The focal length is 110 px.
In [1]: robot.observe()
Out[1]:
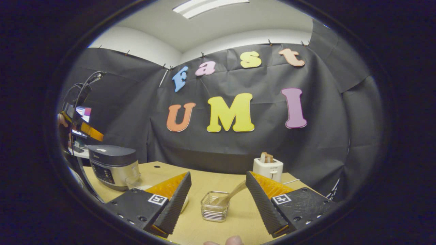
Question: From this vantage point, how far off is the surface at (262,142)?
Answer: 681 millimetres

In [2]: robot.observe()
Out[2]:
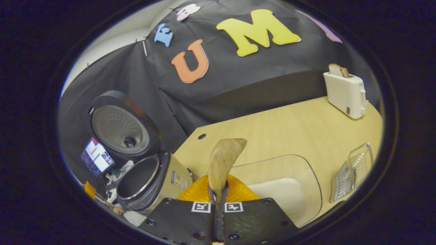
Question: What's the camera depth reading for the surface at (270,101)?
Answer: 554 millimetres

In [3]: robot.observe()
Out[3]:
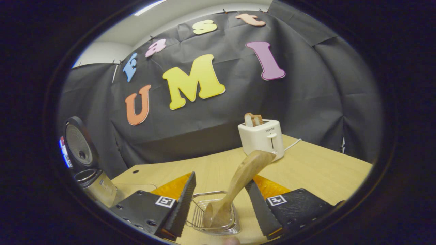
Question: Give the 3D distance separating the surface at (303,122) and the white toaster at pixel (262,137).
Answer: 439 millimetres

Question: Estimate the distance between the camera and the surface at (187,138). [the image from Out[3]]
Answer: 649 millimetres

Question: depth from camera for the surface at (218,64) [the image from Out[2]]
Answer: 530 millimetres

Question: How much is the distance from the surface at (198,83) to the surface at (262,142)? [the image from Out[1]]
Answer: 846 millimetres

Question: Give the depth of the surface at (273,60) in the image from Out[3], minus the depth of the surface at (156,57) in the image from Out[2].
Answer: -183 millimetres

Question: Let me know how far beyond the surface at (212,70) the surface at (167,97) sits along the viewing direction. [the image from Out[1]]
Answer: 198 millimetres

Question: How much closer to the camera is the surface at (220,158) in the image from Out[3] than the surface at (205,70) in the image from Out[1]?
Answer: 430 millimetres

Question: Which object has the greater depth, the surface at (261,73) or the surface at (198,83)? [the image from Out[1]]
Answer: The surface at (198,83)

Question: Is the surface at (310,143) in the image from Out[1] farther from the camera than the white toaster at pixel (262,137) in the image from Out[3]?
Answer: Yes

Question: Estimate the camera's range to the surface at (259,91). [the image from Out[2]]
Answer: 542 millimetres

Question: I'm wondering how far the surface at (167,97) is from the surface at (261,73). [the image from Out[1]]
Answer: 1026 millimetres

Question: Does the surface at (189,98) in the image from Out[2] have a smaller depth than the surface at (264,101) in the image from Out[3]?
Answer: No

